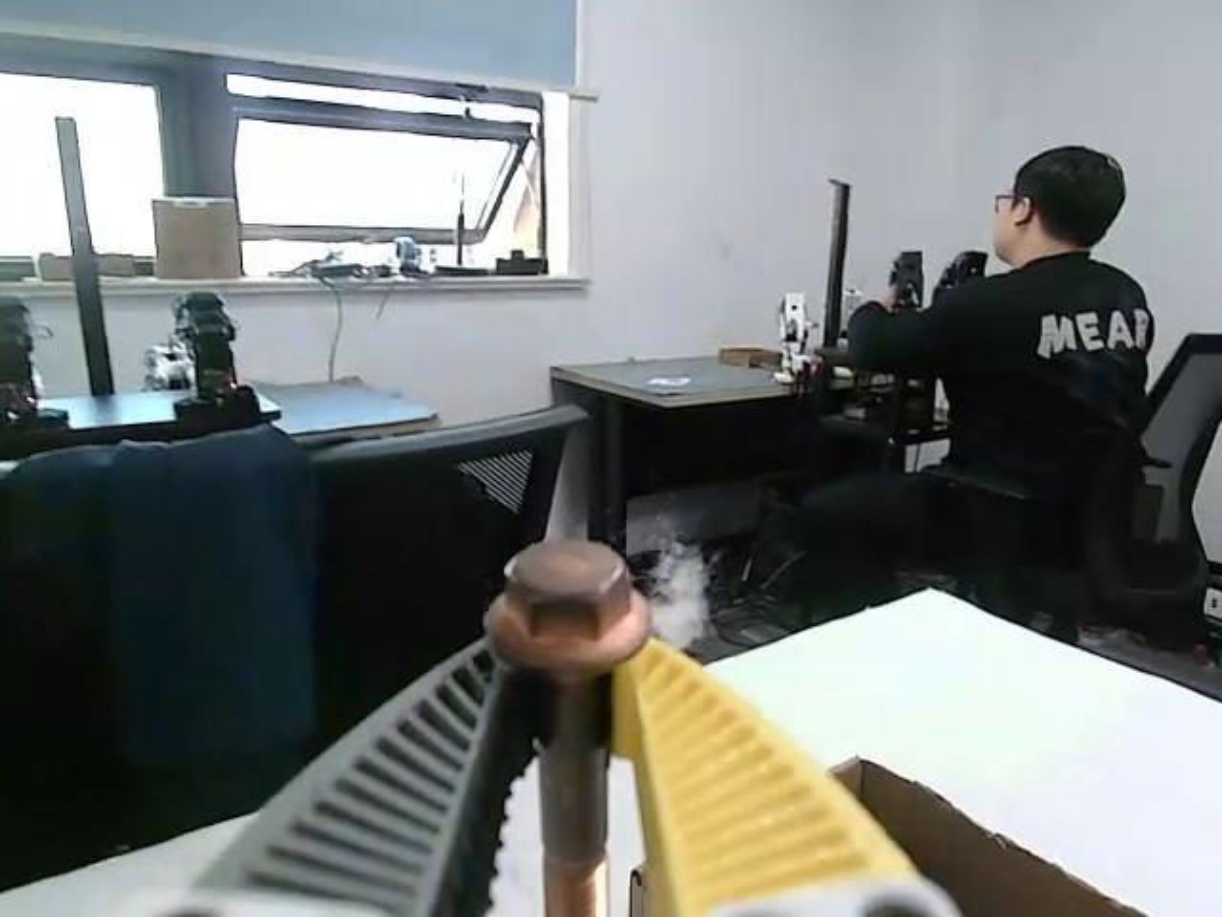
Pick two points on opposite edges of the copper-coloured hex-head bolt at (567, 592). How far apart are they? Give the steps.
True span ≈ 1.8 cm
Endpoints: (567, 541), (567, 679)
Span in the image = 679 - 541 = 138 px
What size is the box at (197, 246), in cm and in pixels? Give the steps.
True span ≈ 18.5 cm
Endpoints: (197, 199), (197, 277)
Span in the image = 277 - 199 = 78 px
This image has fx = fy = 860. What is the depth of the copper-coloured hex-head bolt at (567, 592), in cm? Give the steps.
Distance from the camera = focal length · true span / span in the image = 860 · 1.8 / 138 = 11.2 cm
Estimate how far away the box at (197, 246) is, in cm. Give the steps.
Distance from the camera = focal length · true span / span in the image = 860 · 18.5 / 78 = 204.0 cm
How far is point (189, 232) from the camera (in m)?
2.085
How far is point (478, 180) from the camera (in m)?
2.530
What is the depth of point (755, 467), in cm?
284.0
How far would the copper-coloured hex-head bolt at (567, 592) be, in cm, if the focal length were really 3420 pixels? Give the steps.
Distance from the camera = focal length · true span / span in the image = 3420 · 1.8 / 138 = 44.6 cm
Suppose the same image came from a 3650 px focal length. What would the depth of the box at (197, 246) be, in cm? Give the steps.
Distance from the camera = focal length · true span / span in the image = 3650 · 18.5 / 78 = 865.7 cm
